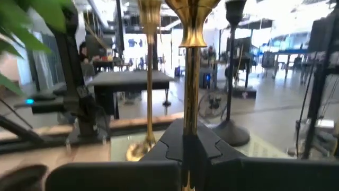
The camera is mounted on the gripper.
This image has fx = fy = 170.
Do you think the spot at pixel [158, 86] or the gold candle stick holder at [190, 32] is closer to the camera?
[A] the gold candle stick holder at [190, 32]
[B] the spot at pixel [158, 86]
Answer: A
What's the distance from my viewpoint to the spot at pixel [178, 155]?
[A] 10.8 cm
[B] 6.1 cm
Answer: B
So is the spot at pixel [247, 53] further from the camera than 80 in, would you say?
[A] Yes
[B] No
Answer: A
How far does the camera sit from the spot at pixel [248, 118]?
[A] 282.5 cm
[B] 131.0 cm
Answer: A
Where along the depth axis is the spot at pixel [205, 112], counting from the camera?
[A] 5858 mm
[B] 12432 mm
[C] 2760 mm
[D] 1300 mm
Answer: C
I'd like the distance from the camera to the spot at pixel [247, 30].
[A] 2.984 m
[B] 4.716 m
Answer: B
